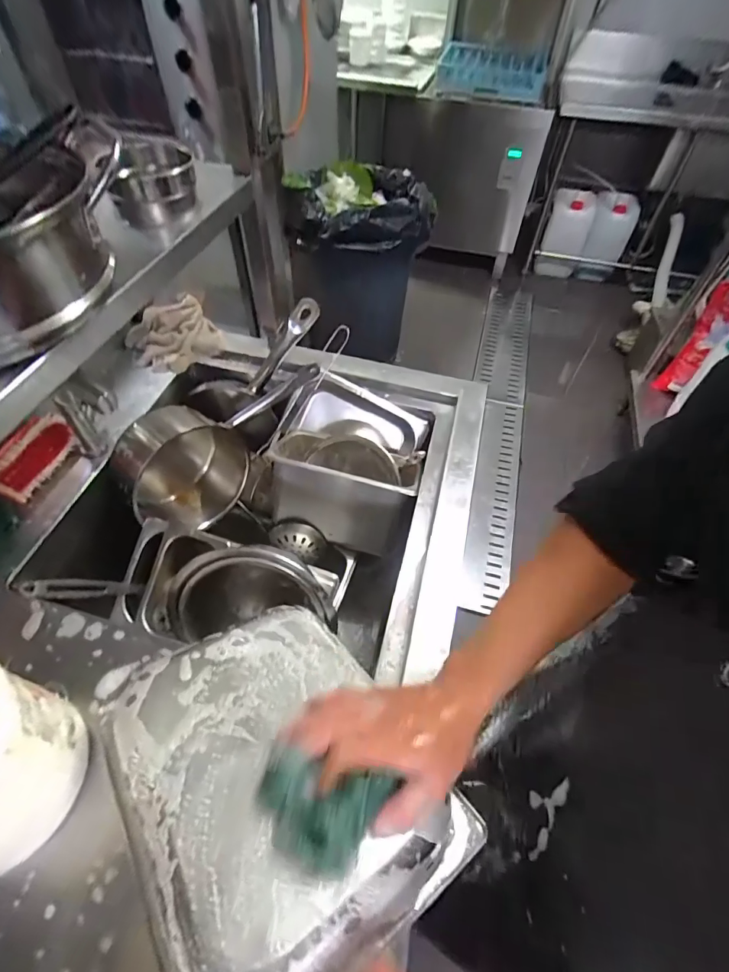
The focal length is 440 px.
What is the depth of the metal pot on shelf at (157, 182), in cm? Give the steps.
Edges: (149, 135), (149, 230)
True size ≈ 11.5 cm
Size in pixels = 230 − 135 = 95 px
Depth = focal length × true size / size in pixels = 440 × 11.5 / 95 = 53.3 cm
